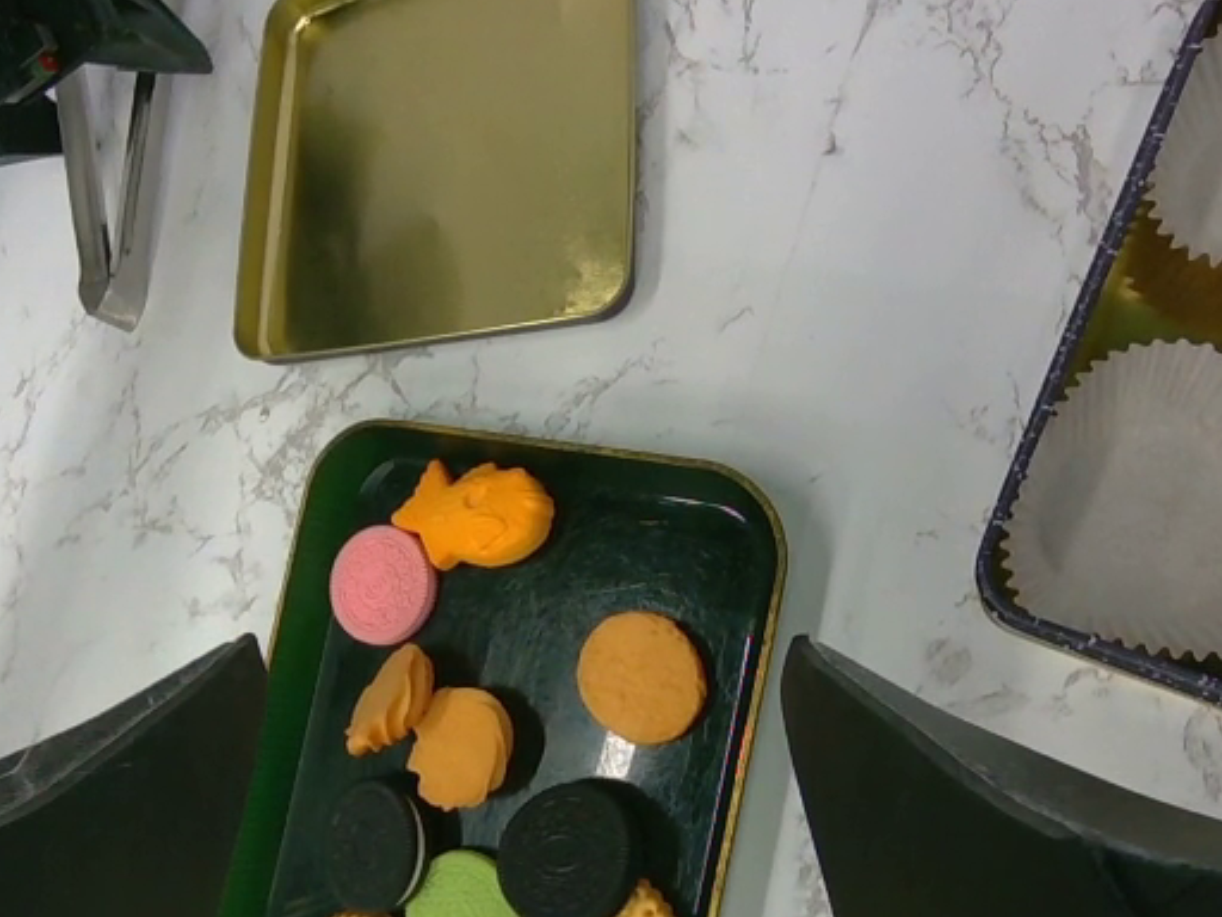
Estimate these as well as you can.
In this image, is the cookie at <638, 674> narrower than 1 inch? Nope
Roughly how far is the cookie at <638, 674> from the black tray at <702, 536> in the actual scene? Roughly is fine. Say it as you would aloud. Two inches
